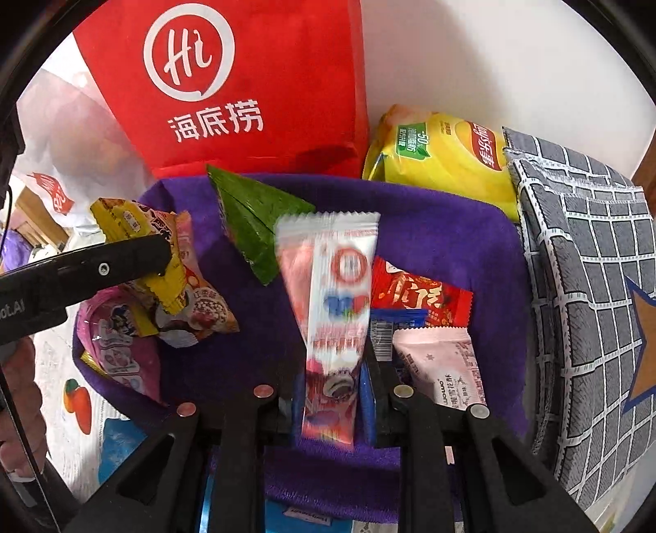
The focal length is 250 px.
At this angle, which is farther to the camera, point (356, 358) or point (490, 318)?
point (490, 318)

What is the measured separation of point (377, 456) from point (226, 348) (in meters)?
0.12

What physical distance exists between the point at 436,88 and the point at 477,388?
0.27 meters

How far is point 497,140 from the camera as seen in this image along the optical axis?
17.9 centimetres

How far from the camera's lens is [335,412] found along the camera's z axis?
0.315ft

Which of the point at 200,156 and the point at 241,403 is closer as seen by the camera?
the point at 241,403

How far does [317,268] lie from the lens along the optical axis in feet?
0.28

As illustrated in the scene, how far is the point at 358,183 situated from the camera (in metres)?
0.17

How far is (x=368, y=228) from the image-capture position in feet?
0.28

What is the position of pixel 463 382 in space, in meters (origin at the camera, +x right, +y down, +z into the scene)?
(0.060, 0.048, 0.099)

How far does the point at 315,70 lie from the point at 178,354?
0.21 m

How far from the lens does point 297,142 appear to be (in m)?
0.16

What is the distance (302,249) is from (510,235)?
0.487 feet

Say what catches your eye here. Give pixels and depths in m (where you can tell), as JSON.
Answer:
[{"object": "pale pink packet", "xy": [443, 369], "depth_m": 0.102}, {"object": "pink-and-white snack stick", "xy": [336, 287], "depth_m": 0.087}, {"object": "red packet", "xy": [418, 299], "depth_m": 0.139}, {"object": "grey checked fabric box", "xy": [586, 267]}, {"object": "bin", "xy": [451, 230], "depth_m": 0.164}, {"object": "yellow chips bag", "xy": [443, 160], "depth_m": 0.172}]

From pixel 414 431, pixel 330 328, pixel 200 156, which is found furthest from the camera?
pixel 200 156

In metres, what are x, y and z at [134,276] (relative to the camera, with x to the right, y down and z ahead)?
(-0.088, -0.001, 0.086)

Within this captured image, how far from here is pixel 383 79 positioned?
19.8 centimetres

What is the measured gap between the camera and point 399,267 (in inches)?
6.72
